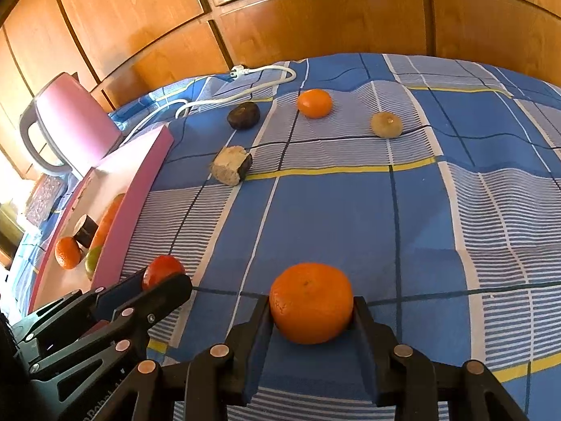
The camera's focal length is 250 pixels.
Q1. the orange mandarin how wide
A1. roughly 1.5 inches

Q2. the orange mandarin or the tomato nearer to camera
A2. the orange mandarin

